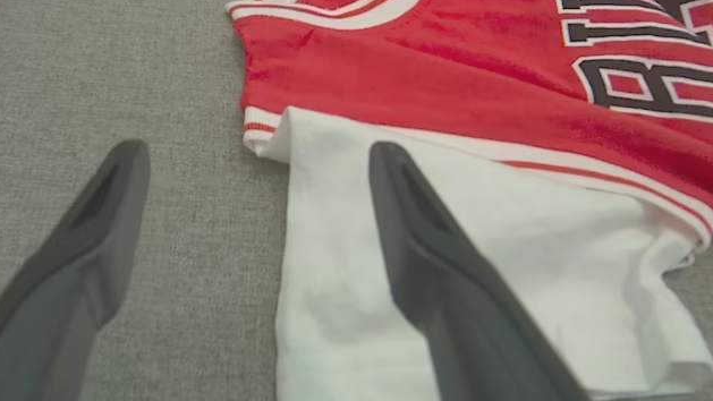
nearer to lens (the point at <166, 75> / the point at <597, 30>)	the point at <166, 75>
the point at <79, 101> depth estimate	18.6 centimeters
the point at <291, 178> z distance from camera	17.2 centimeters
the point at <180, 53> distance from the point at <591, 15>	17.9 centimeters
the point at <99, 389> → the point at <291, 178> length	8.0 centimeters
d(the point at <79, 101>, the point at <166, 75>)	3.5 centimeters
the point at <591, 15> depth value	25.6 centimeters
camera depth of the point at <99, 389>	13.8 centimeters
